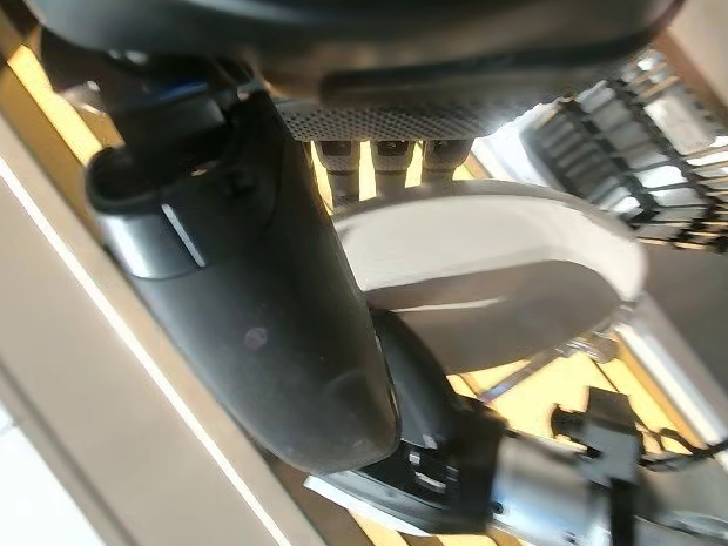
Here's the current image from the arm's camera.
does the spot at pixel <577, 270> sit further than 10 cm away from the lens yes
what depth is the spot at pixel <228, 160> at 5.0 cm
Taking 9 cm as the threshold, is the spot at pixel <628, 472> beyond it from the camera? yes
